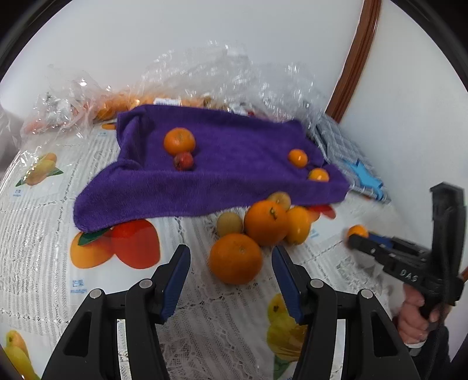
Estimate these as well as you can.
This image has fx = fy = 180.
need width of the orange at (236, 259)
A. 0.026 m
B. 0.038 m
B
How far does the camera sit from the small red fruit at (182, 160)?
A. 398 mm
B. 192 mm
B
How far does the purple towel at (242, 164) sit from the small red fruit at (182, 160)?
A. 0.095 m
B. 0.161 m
A
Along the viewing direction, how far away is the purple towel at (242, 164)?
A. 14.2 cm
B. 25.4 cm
B
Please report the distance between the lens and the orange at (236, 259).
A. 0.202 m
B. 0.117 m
B
